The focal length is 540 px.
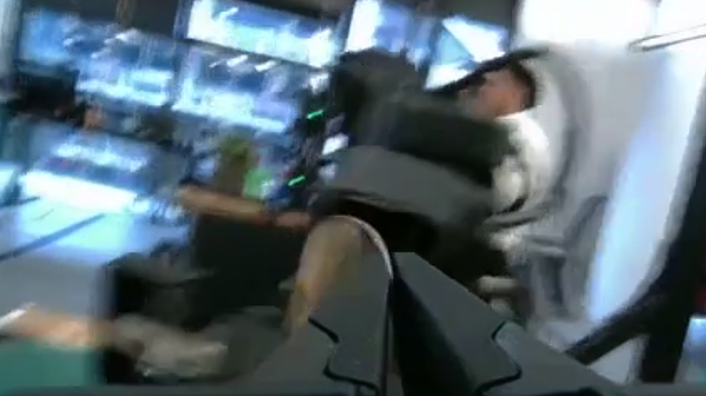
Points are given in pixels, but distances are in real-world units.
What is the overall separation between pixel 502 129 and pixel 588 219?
3.947 m

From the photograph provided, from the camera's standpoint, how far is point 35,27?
12.158 feet

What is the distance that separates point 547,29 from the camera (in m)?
3.884

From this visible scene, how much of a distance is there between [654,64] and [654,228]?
1148mm

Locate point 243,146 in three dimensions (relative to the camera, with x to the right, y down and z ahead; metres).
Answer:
(-0.436, -0.207, 2.141)

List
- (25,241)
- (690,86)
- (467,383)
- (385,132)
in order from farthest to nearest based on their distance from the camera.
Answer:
(690,86) → (25,241) → (385,132) → (467,383)

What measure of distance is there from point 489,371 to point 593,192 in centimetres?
414.6

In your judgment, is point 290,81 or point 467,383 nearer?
point 467,383

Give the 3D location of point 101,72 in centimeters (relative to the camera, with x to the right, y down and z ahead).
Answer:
(-178.5, -89.0, 376.4)

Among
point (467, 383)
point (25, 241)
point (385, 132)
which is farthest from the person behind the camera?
point (25, 241)

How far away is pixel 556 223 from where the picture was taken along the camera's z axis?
3864 millimetres

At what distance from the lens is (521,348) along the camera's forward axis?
0.068 metres

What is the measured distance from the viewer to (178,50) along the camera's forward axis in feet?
12.406

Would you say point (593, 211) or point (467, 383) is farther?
point (593, 211)

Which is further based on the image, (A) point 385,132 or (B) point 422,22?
(B) point 422,22

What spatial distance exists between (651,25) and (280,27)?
2.624 m

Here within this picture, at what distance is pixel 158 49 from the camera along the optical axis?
3.775 meters

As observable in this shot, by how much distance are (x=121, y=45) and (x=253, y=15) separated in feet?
3.144

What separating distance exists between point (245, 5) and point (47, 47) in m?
1.423

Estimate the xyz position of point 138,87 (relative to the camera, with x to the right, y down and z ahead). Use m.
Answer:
(-1.529, -0.786, 3.790)

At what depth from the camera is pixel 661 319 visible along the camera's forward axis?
56.4cm

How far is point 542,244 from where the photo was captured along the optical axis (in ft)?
12.742

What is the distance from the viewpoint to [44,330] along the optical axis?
683mm
